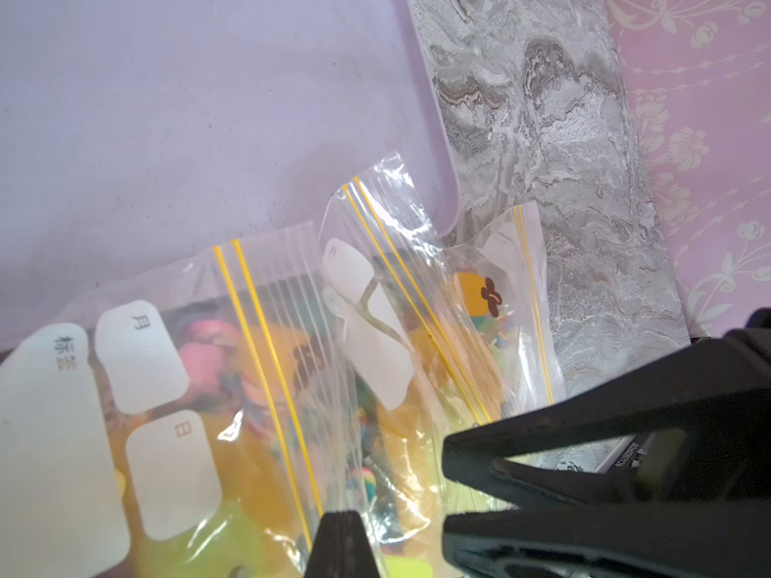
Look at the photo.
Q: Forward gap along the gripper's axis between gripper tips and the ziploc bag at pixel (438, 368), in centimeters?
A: about 8.1 centimeters
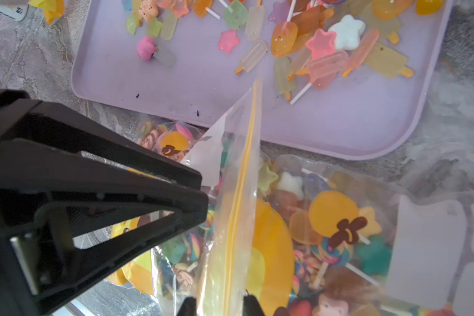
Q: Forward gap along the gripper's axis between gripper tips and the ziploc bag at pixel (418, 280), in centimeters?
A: about 2.6 centimeters
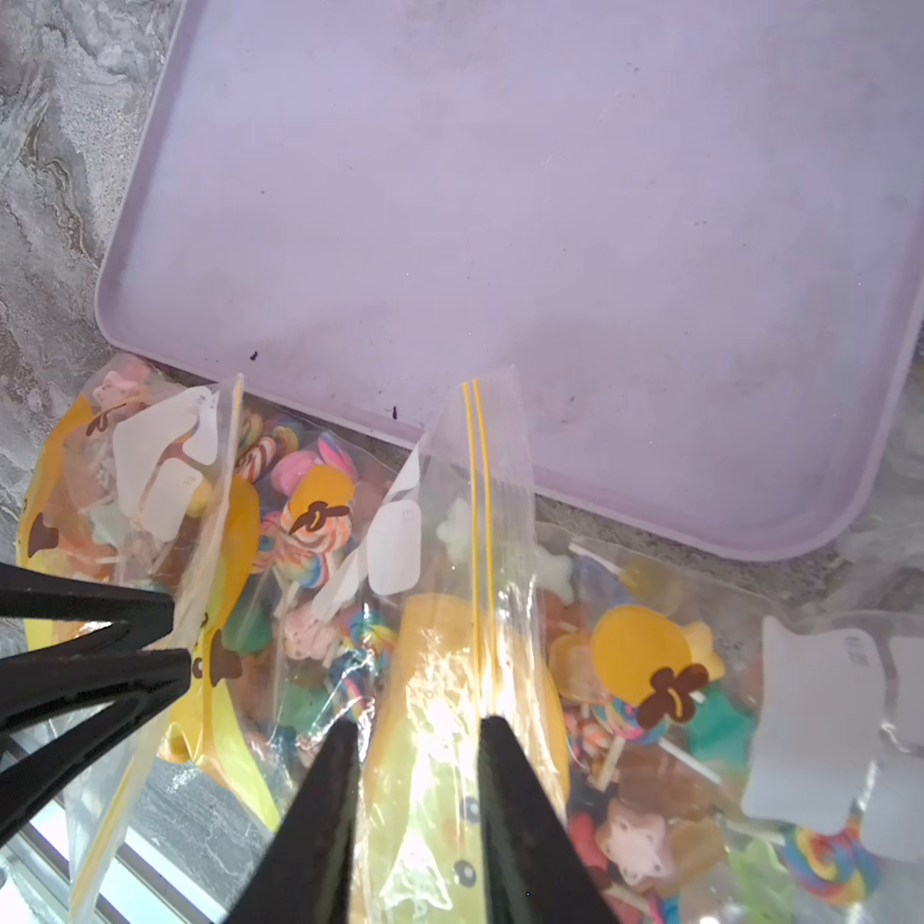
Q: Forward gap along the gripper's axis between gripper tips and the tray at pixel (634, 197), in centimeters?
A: about 16.7 centimeters
